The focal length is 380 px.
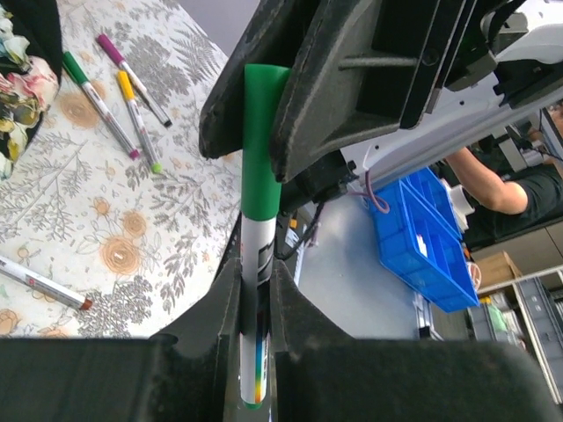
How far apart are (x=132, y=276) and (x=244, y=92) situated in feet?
1.075

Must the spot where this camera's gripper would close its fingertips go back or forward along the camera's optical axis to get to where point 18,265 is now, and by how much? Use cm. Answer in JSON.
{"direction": "forward", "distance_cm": 13.9}

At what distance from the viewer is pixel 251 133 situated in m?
0.092

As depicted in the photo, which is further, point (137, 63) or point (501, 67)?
point (137, 63)

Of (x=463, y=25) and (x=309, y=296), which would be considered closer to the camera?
(x=463, y=25)

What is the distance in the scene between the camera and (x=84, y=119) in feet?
1.340

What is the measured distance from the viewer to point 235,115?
0.093 meters

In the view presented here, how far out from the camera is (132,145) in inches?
17.11

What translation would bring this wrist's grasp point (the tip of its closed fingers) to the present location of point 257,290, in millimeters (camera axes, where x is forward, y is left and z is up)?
(-31, -3, -4)

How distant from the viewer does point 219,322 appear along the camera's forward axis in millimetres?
82

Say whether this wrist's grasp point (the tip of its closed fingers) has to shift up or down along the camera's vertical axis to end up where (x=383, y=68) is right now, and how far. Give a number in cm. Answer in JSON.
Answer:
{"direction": "up", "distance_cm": 7.1}

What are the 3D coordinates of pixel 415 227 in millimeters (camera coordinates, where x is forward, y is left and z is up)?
(984, -341, -42)

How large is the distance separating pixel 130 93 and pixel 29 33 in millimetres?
127

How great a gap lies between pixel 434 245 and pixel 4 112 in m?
0.987

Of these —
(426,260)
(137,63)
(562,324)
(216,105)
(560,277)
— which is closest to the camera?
(216,105)

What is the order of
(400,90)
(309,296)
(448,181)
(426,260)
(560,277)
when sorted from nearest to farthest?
(400,90)
(309,296)
(426,260)
(448,181)
(560,277)

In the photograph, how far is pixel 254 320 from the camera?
0.120 metres

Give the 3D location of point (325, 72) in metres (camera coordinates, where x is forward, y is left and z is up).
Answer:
(0.090, -0.010, 0.033)

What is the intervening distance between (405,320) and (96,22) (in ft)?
2.533

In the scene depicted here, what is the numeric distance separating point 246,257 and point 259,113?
0.151 ft

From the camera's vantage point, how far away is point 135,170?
434 mm

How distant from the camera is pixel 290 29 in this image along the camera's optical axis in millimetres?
98

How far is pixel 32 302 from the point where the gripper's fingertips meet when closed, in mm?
245

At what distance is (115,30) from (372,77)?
0.501 metres

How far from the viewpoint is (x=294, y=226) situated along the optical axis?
0.638m

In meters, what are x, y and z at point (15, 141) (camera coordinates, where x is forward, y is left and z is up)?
(0.313, 0.230, 0.060)

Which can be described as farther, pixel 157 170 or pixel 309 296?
pixel 309 296
